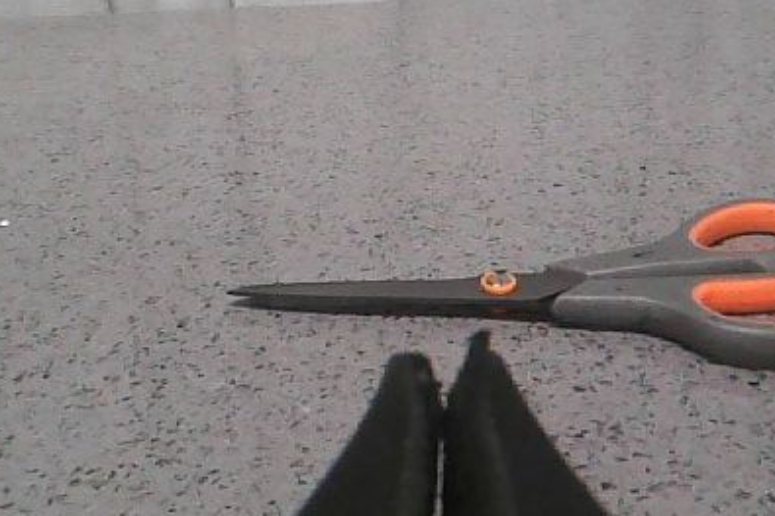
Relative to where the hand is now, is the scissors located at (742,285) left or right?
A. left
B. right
B. right
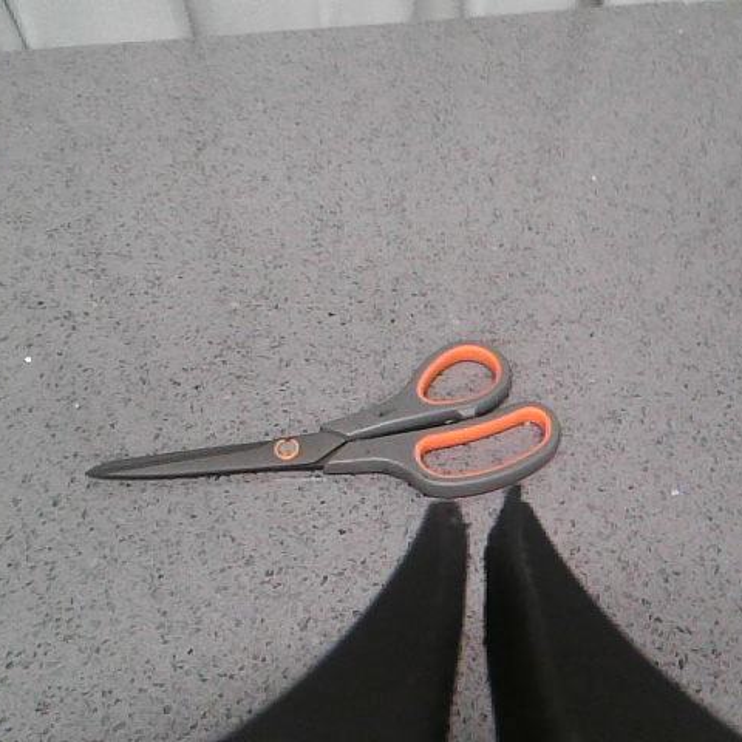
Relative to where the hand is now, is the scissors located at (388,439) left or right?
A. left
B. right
A. left
